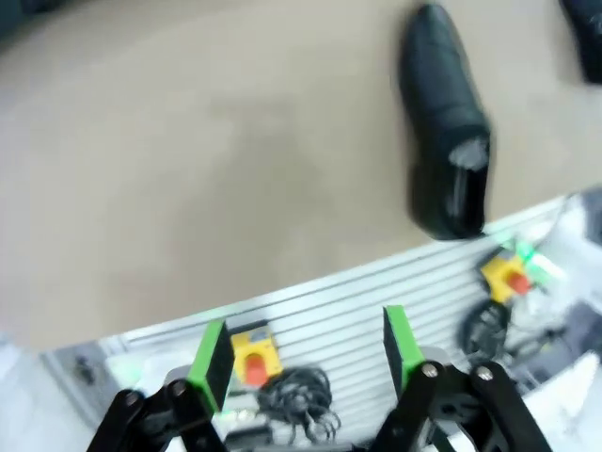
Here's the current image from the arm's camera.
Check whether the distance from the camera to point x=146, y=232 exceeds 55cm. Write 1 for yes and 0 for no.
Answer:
0
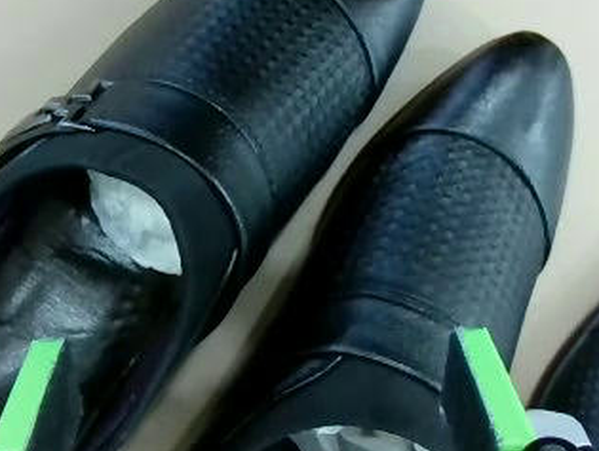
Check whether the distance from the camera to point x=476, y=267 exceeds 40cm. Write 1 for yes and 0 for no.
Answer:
0
